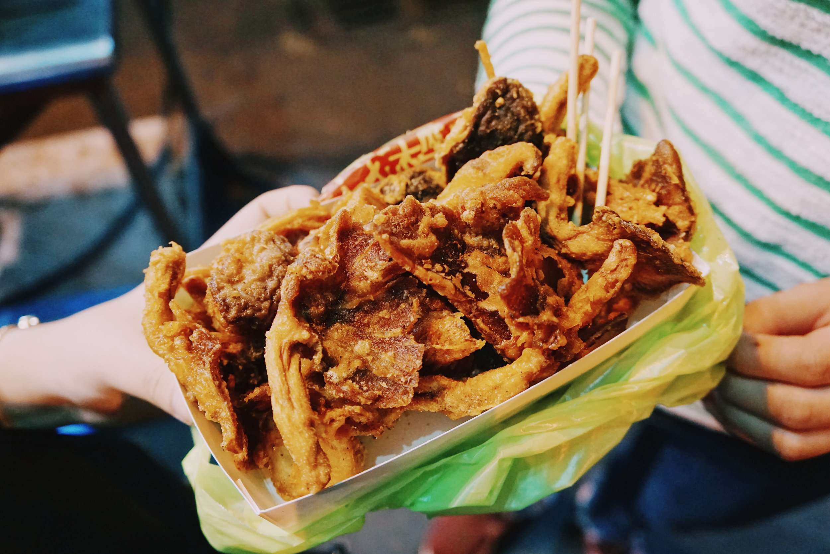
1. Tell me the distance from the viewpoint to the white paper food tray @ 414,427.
about 27.2 centimetres
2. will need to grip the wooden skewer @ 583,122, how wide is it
about 0.3 centimetres
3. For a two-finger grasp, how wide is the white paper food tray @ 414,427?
about 10.8 centimetres
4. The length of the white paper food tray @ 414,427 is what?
about 18.7 centimetres
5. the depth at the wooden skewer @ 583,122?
about 28.9 centimetres
